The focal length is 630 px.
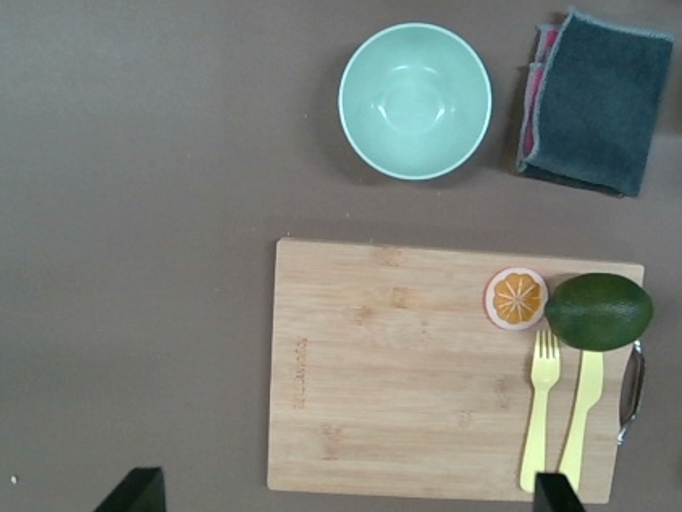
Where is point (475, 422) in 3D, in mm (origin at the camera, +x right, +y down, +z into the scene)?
(126, 156, 575)

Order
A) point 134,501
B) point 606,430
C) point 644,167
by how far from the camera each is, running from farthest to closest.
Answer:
point 606,430, point 644,167, point 134,501

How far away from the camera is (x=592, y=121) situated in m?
0.511

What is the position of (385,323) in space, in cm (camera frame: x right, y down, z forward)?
(4.1, 6.1, 56.1)

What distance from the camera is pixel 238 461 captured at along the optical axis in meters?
0.602

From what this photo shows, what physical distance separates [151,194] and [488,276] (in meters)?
0.307

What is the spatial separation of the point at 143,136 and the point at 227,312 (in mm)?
171

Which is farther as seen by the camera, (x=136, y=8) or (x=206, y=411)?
(x=206, y=411)

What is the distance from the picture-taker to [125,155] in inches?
22.09

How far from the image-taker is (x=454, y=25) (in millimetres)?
529

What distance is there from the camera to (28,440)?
608 millimetres

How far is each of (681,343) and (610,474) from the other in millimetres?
142

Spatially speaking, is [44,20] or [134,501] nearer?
[134,501]

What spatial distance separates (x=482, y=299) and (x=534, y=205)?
0.316 ft

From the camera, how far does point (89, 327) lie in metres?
0.588

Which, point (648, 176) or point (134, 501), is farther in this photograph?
point (648, 176)

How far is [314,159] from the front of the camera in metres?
0.553

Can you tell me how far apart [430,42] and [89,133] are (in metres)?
0.302

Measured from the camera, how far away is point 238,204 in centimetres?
56.3

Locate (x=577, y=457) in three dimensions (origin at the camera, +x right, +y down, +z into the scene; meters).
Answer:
(0.224, 0.191, 0.571)

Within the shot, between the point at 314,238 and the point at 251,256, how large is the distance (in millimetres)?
59

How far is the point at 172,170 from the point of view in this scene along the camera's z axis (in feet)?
1.841

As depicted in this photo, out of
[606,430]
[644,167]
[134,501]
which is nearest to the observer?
[134,501]
